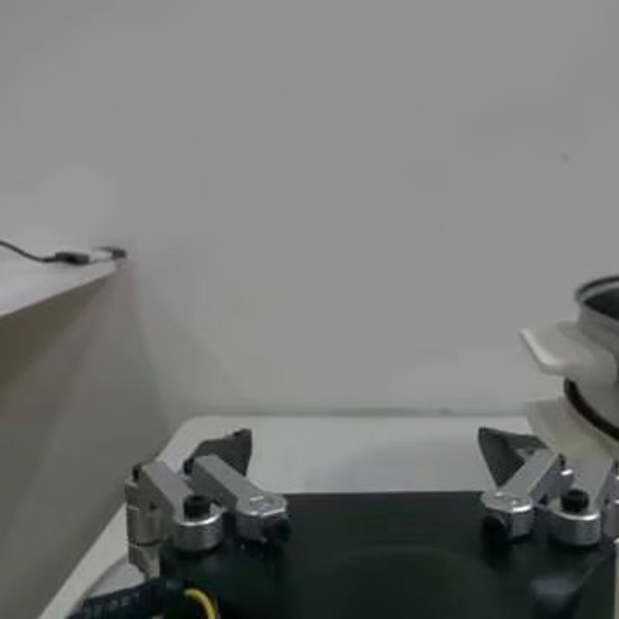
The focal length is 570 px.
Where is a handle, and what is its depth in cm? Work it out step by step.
Pixel: (569, 356)
Edges: (531, 353), (609, 353)
Span in pixels = 609 - 531 = 78 px
Physical span ~ 4.7 cm
Distance = focal length * physical span / span in pixels = 570 * 4.7 / 78 = 34.3 cm
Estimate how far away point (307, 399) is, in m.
0.784
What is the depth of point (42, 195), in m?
0.756
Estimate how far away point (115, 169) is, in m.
0.738
